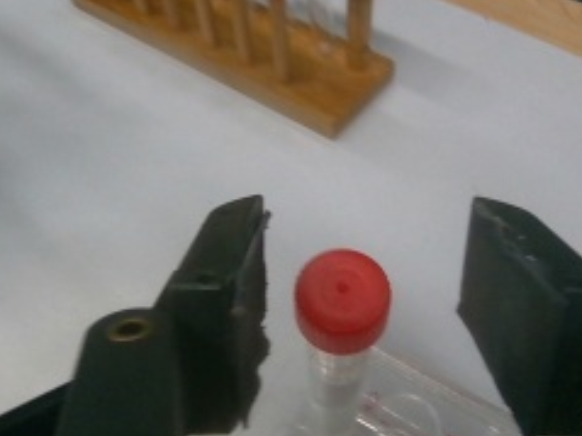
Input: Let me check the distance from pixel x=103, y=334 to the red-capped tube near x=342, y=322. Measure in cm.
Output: Roughly 5.2 centimetres.
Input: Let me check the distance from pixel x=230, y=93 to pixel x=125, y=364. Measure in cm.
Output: Roughly 29.0 centimetres.
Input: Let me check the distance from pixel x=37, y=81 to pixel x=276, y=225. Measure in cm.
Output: Roughly 19.8 centimetres.
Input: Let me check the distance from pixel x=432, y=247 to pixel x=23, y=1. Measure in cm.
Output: Roughly 35.6 centimetres.
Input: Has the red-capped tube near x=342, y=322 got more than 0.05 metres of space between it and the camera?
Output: Yes
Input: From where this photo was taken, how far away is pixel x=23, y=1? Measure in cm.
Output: The camera is 40.5 centimetres from pixel x=23, y=1.
